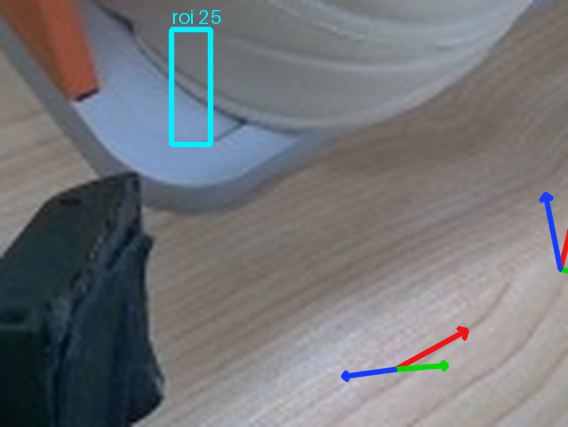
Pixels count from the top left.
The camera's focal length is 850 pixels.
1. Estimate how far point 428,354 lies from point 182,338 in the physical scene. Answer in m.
0.052
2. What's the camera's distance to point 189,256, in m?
0.174
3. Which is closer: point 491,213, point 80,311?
point 80,311
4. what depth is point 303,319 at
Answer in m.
0.175
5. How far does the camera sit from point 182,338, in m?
0.166
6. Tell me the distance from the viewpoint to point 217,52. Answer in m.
0.163
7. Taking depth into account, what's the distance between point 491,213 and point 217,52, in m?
0.077
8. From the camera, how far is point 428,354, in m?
0.179
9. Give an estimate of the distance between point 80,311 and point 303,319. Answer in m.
0.101
